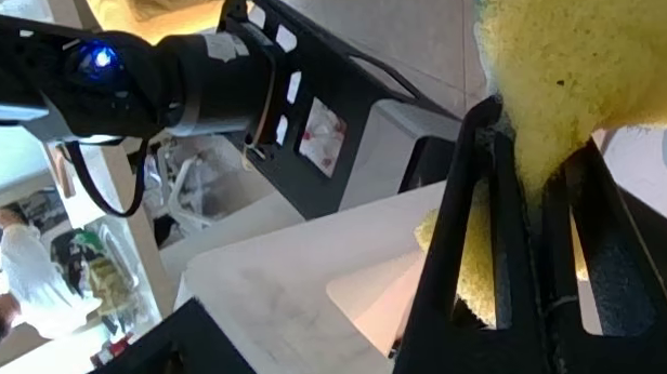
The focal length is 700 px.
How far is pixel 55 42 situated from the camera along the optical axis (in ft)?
1.724

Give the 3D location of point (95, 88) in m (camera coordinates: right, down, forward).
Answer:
(-0.168, -0.073, 0.539)

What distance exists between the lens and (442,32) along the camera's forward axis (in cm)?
177.5

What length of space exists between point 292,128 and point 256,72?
5.8cm

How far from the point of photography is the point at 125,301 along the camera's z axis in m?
1.717

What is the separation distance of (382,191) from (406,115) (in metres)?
0.064

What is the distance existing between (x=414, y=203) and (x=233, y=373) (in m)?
0.162

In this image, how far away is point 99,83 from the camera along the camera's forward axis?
21.27 inches

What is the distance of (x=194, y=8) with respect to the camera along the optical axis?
230.7 cm

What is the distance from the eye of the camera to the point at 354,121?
0.569 metres

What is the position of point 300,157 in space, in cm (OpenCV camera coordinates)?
(-2.7, -2.7, 63.4)

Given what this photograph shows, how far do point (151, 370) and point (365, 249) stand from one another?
0.372 ft

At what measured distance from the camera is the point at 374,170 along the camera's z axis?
55.0 cm

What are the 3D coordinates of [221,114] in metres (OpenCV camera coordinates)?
(-0.092, -0.062, 0.615)

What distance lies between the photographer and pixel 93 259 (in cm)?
172.5

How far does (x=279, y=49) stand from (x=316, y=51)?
4.2cm

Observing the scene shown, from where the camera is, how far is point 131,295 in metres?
1.702

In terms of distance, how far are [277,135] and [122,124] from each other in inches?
5.59
